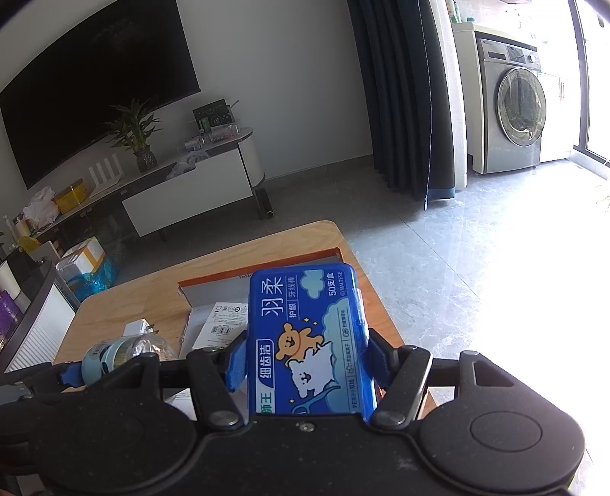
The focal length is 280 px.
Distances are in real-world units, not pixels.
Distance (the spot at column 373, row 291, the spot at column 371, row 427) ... 286 mm
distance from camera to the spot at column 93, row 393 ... 53 mm
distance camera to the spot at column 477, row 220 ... 1026 mm
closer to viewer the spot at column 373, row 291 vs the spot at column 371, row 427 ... the spot at column 371, row 427
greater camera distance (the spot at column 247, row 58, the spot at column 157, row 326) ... the spot at column 247, row 58
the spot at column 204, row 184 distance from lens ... 1128 mm
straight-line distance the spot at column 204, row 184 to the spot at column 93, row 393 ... 1208 mm
